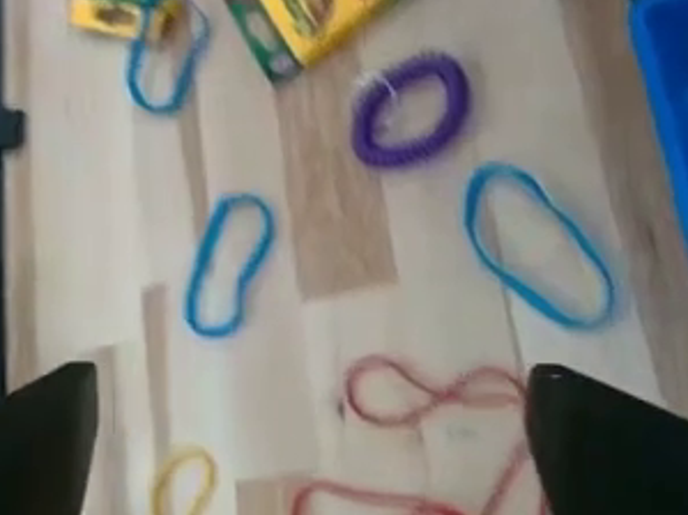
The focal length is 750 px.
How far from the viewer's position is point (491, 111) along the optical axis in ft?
1.075

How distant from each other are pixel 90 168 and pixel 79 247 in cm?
4.6

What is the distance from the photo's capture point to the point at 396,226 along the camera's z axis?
332 millimetres

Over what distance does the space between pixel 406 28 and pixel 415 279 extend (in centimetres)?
11.8

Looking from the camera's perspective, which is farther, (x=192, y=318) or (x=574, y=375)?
(x=192, y=318)

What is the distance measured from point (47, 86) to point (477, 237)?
0.923ft

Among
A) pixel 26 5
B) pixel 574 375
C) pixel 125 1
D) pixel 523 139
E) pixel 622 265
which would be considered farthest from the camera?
pixel 26 5

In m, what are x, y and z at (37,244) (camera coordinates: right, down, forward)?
(-0.177, -0.007, 0.413)

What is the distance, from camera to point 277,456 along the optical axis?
1.082ft

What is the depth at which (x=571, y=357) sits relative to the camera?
0.295 metres

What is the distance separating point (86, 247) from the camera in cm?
39.8

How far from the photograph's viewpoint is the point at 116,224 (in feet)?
1.288

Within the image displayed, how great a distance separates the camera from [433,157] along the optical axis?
33.3cm

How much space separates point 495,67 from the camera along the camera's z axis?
0.331 m

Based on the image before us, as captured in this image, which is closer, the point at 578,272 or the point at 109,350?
the point at 578,272

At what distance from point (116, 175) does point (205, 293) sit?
94 millimetres

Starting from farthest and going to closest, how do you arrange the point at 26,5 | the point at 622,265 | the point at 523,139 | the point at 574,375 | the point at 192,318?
the point at 26,5, the point at 192,318, the point at 523,139, the point at 622,265, the point at 574,375

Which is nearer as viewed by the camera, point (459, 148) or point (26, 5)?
point (459, 148)

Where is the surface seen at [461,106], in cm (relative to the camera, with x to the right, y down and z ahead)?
(4.9, -6.4, 33.0)

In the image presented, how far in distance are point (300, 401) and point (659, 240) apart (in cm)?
15.6

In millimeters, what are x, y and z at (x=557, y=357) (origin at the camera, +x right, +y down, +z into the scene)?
(80, 38, 297)

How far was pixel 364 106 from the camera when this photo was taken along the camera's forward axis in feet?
1.140

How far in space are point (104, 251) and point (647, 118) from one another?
26.5 centimetres
